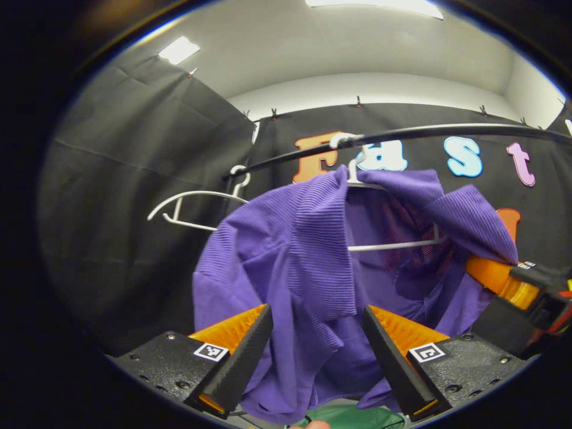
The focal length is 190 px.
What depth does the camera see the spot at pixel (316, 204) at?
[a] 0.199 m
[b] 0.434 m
[a] 0.199 m

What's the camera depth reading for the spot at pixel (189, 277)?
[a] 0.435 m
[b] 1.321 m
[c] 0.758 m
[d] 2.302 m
[c] 0.758 m

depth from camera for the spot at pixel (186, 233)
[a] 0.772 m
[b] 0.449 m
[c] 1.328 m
[a] 0.772 m

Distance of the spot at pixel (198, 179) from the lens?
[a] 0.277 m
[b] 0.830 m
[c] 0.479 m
[b] 0.830 m

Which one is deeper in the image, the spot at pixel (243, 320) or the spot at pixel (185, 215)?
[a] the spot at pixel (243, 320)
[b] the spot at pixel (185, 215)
[b] the spot at pixel (185, 215)

